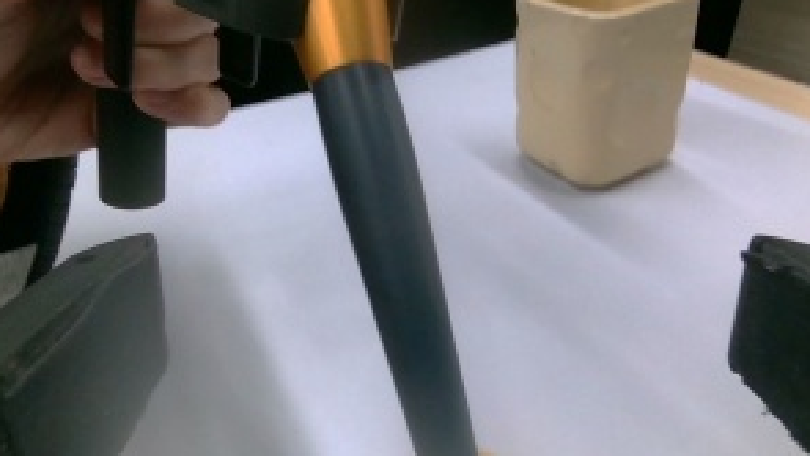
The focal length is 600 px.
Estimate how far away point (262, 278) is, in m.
0.33
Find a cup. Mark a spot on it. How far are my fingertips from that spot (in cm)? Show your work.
Where the fingertips would meet: pixel (438, 251), depth ≈ 11.2 cm
Cup: pixel (605, 17), depth ≈ 30.4 cm
Forward = object depth - fingertip depth = 30.4 - 11.2 = 19.2 cm
Right of the fingertips ≈ 10.1 cm
Down from the fingertips ≈ -10.8 cm
Distance = √(forward² + right² + down²) = √(19.2² + 10.1² + (-10.8)²) = 24.2 cm
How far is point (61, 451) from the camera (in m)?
0.07
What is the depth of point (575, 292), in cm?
29.3
